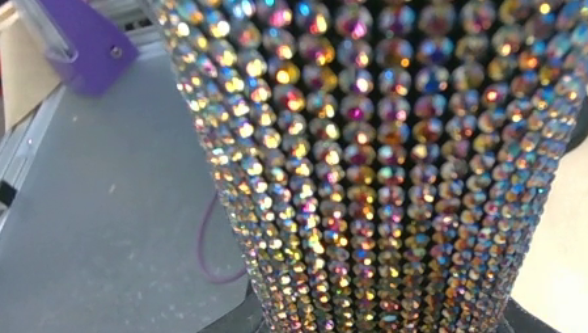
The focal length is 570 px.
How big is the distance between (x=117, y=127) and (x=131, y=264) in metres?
0.26

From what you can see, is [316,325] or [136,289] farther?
[136,289]

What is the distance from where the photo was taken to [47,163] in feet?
2.92

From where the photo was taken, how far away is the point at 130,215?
74.6 centimetres

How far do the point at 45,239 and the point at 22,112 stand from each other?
0.29 metres

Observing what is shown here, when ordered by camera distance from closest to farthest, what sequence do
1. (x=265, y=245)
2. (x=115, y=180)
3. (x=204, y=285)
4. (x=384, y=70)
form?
1. (x=384, y=70)
2. (x=265, y=245)
3. (x=204, y=285)
4. (x=115, y=180)

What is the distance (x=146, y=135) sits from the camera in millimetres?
835

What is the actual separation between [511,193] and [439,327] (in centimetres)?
2.3

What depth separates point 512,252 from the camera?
0.07m

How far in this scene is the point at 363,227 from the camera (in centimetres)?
6.3

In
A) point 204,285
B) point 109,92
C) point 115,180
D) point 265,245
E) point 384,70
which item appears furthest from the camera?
point 109,92

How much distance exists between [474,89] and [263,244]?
0.109 ft

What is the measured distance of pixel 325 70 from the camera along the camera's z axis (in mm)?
52

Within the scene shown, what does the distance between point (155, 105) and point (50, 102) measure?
221 millimetres

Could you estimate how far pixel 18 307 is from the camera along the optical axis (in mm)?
725

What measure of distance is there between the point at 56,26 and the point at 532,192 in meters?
0.91

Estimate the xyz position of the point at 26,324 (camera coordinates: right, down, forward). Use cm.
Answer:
(-30.5, 18.4, 70.3)

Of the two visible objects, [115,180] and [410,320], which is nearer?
[410,320]

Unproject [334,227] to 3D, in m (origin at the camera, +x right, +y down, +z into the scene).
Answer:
(0.005, 0.007, 0.064)

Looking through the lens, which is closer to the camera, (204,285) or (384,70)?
(384,70)

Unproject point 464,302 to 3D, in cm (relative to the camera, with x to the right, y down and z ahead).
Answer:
(2.2, 1.8, 7.2)

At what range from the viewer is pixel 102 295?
2.236 ft

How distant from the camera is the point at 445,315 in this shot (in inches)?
2.86
